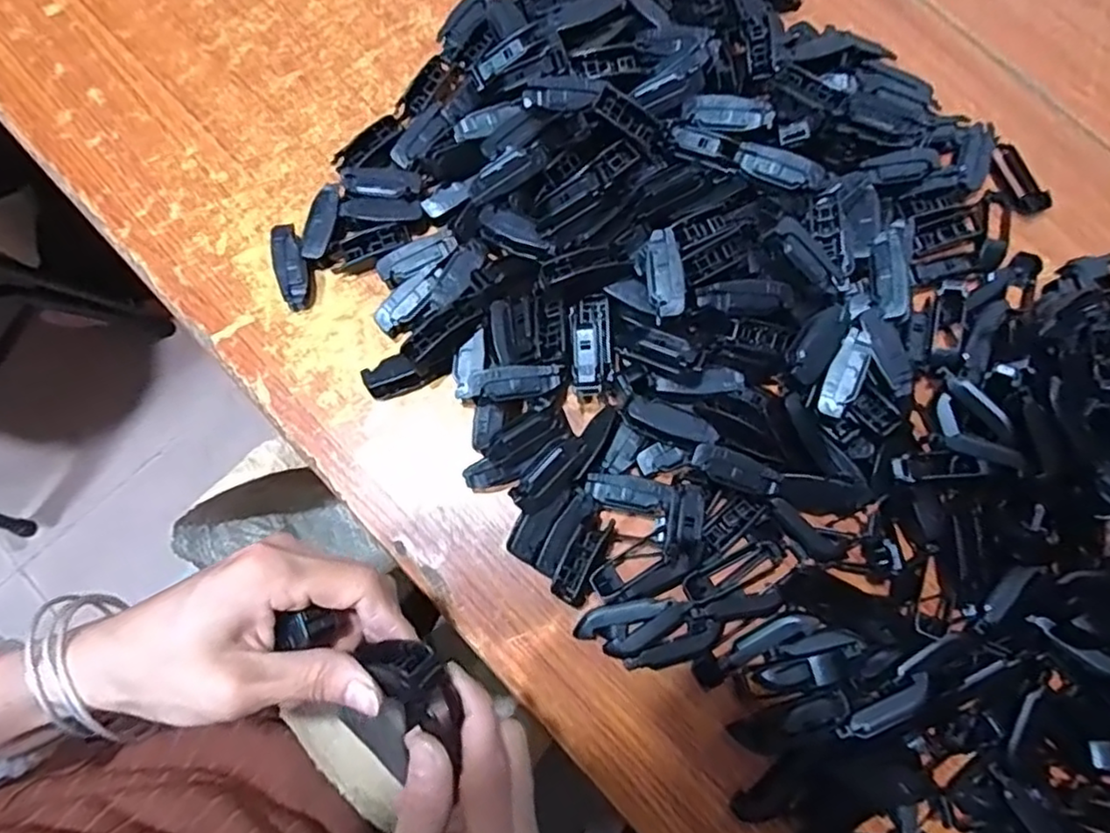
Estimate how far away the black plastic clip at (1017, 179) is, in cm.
39.5
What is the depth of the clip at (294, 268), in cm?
38.0
